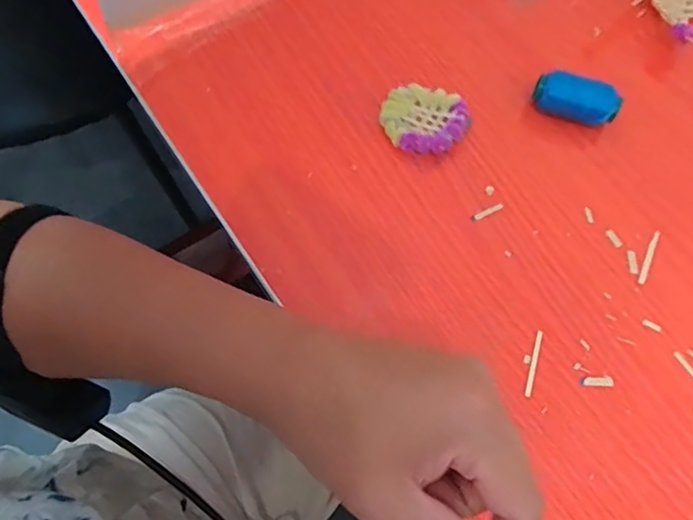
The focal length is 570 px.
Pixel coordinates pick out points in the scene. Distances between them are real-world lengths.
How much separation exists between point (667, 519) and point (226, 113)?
1.182 feet

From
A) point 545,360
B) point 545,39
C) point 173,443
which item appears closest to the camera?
point 545,360

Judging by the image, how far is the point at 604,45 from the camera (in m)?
0.444

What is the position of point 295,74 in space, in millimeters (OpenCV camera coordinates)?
(-38, -136, 420)

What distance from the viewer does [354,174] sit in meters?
0.385

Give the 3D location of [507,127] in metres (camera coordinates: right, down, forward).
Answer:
(0.112, -0.092, 0.406)

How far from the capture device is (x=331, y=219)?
37.2cm

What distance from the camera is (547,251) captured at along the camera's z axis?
0.367m

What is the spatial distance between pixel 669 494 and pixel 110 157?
1.160 meters

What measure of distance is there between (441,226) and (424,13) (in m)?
0.188

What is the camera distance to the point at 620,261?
365 millimetres

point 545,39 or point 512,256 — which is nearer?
point 512,256

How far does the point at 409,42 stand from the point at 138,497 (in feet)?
1.299

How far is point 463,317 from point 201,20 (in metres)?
0.294

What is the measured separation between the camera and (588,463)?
1.030ft

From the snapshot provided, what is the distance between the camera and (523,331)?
344 millimetres

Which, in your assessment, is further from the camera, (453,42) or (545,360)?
(453,42)

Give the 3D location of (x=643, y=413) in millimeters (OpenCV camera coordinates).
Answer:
(164, 85, 327)

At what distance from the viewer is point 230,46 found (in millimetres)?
430

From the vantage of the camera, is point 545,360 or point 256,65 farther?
point 256,65

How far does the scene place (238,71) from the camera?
42.1cm

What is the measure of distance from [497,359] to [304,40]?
27.1 centimetres

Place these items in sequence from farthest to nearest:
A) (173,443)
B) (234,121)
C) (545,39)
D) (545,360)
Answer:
(173,443) > (545,39) > (234,121) > (545,360)
